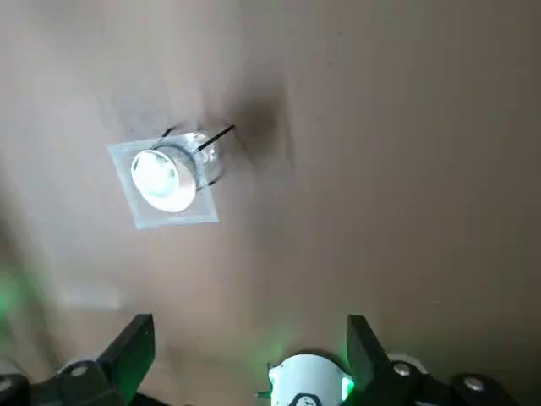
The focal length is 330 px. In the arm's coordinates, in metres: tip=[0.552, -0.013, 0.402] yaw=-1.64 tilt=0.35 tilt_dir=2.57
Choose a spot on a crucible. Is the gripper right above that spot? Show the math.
Crucible: pixel (165, 178)
Spot straight below the gripper: (310, 136)
Error right in the picture ~ -0.184 m
Error up in the picture ~ -0.033 m
Picture right, in the arm's axes = (cos(yaw), sin(yaw)) = (cos(-1.64), sin(-1.64)) = (-0.069, -0.998)
Picture up, in the arm's axes = (-sin(yaw), cos(yaw)) = (0.998, -0.069)
Move = error right * picture right + error up * picture up = -0.184 * (-0.069, -0.998) + (-0.033) * (0.998, -0.069) = (-0.020, 0.186) m
Goal = tip + move = (0.552, -0.013) + (-0.020, 0.186) = (0.532, 0.173) m
Length of the move = sqrt((-0.020)**2 + 0.186**2) = 0.187 m
Lined up (within 0.02 m)? 0.187 >= 0.02, so no
